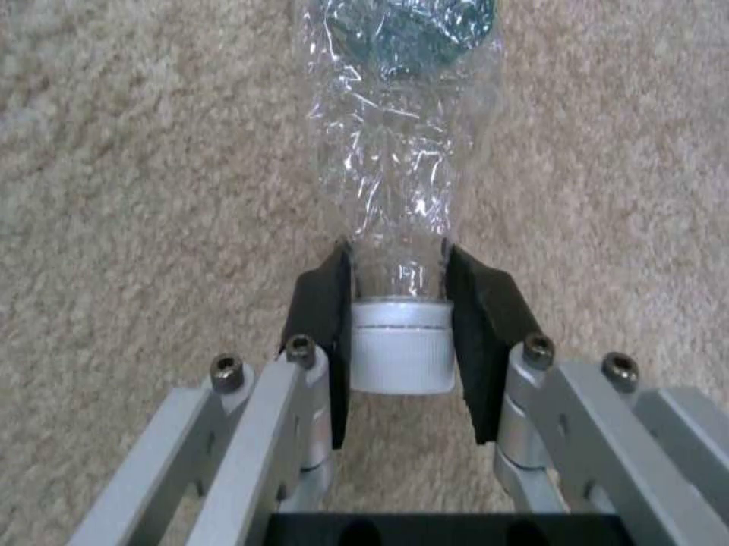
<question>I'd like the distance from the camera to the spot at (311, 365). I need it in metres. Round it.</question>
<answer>The spot at (311, 365) sits 0.08 m from the camera.</answer>
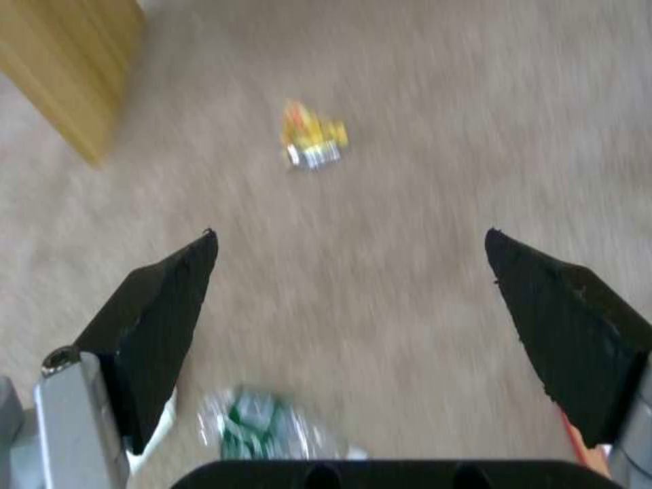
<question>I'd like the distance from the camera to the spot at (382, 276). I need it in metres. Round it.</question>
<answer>The spot at (382, 276) sits 0.44 m from the camera.</answer>
